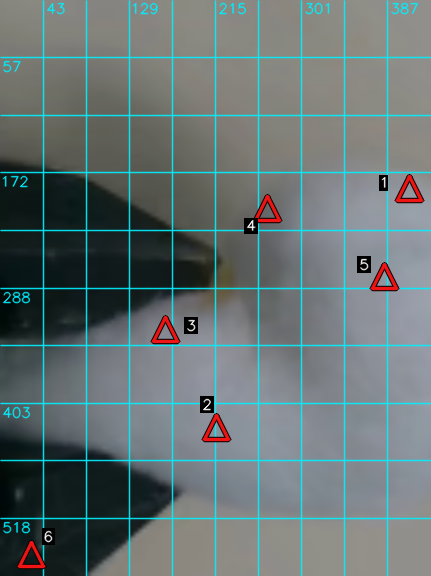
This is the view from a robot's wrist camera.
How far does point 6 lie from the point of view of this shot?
About 62 mm.

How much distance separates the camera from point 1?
About 78 mm.

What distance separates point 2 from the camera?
About 66 mm.

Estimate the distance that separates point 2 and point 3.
About 10 mm.

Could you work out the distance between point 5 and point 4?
About 15 mm.

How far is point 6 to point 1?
About 51 mm.

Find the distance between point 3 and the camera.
About 67 mm.

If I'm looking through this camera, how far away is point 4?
About 72 mm.

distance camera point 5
About 63 mm.

